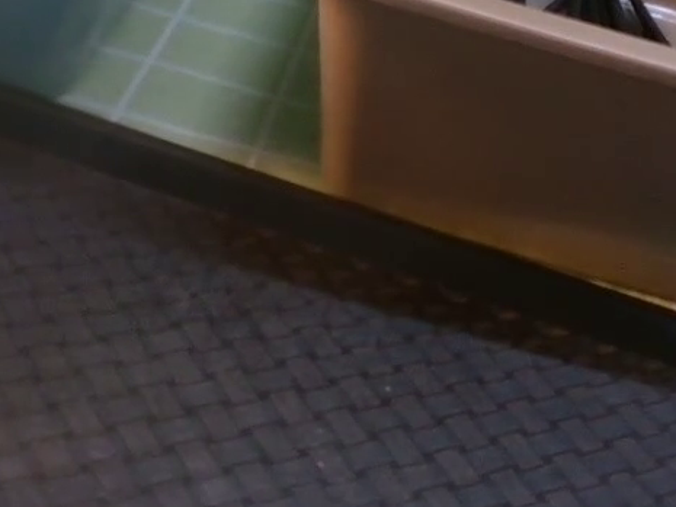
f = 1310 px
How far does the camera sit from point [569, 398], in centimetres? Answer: 35.6 centimetres.
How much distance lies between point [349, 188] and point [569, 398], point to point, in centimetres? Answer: 9.9 centimetres.
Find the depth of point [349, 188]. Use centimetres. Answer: 40.8 centimetres.
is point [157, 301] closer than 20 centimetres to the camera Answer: No.
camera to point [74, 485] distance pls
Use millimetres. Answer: 293 millimetres.
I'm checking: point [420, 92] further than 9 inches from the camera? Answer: Yes.
